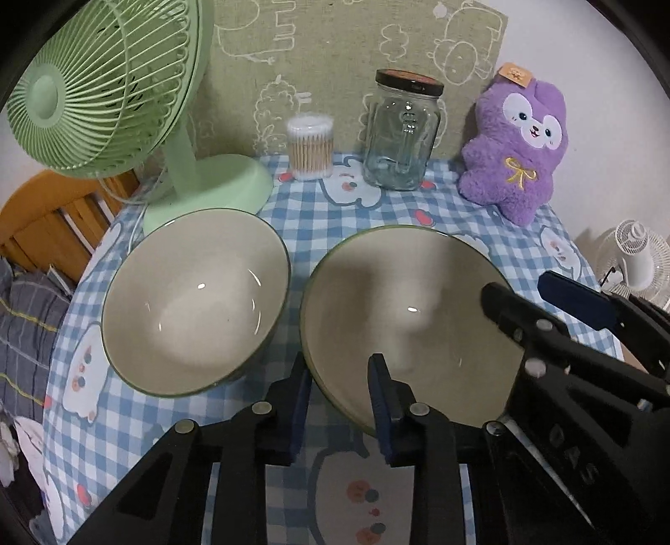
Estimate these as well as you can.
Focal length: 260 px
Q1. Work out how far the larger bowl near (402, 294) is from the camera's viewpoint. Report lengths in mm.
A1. 162 mm

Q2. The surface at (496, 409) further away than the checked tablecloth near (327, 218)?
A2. no

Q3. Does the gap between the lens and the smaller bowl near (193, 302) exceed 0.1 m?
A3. yes

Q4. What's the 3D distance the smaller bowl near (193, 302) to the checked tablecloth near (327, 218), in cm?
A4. 15 cm

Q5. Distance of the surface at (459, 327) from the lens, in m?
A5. 0.15 m

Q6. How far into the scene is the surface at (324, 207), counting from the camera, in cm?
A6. 26 cm

